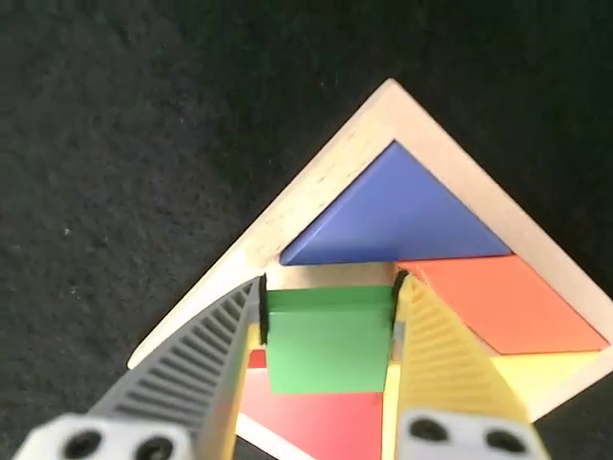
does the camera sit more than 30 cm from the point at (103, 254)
no

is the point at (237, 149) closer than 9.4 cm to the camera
no

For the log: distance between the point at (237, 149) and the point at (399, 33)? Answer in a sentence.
Going straight from the point at (237, 149) to the point at (399, 33) covers 5.1 cm.

